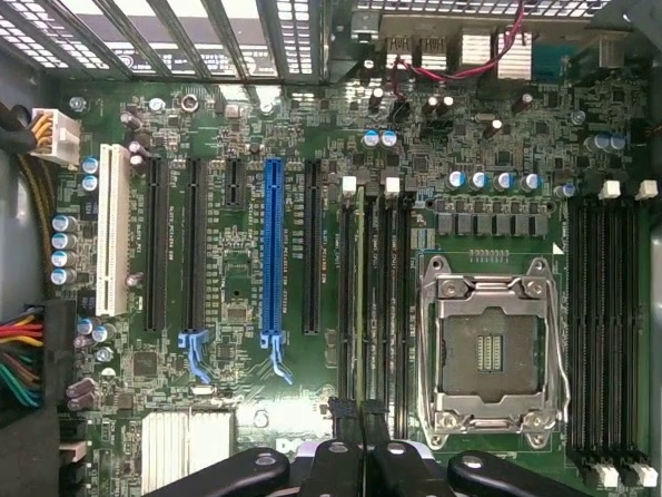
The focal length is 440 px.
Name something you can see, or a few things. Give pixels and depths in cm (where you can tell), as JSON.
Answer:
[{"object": "ram", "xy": [359, 301]}, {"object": "motherboard", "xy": [248, 280], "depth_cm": 23.5}, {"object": "CPU socket", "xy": [491, 351], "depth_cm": 23.4}]

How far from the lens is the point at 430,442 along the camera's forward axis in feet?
0.762

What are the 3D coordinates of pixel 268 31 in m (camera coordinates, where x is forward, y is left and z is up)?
(0.183, 0.026, 0.091)

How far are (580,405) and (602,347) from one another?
0.111 ft

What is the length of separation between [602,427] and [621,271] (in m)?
0.086

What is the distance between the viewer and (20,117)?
218 mm

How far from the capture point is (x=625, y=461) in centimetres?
22.3

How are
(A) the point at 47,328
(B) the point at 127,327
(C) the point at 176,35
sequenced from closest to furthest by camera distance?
1. (C) the point at 176,35
2. (A) the point at 47,328
3. (B) the point at 127,327

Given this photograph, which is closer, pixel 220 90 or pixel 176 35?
pixel 176 35

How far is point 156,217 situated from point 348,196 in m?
0.101

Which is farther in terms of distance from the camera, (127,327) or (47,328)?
(127,327)

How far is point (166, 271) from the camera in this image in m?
0.233

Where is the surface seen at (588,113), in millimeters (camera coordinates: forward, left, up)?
(242, -144, 76)

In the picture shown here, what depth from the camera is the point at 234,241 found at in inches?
9.26

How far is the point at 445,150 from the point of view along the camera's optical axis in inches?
9.41

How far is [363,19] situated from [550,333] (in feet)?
0.620

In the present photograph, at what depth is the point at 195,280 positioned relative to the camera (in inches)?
9.13

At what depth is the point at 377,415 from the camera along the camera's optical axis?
126mm
